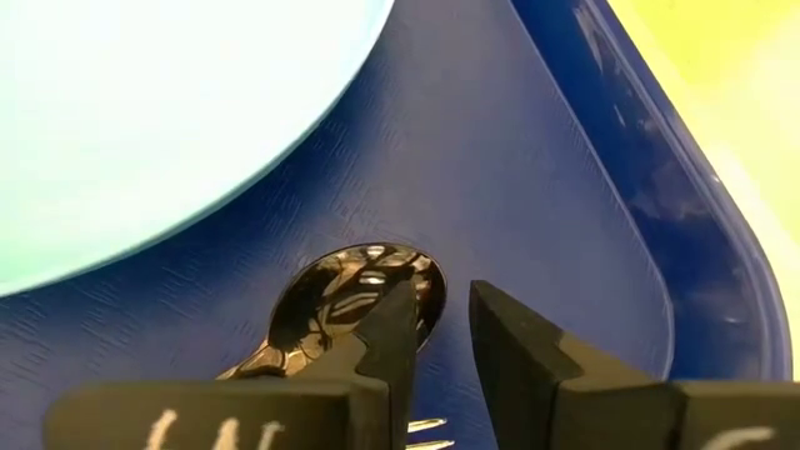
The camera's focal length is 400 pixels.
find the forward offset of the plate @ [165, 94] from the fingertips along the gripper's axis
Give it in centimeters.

That'd be 5.0 centimeters.

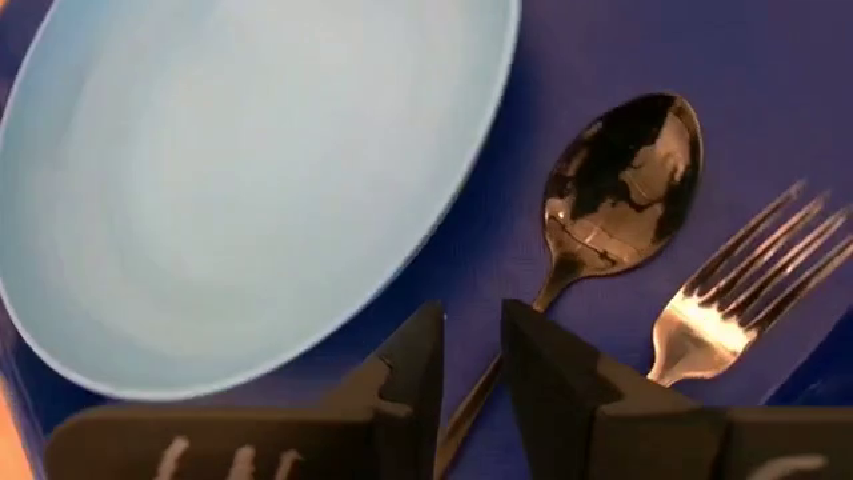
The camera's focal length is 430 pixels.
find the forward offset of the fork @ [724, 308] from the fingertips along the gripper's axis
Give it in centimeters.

That'd be 0.7 centimeters.

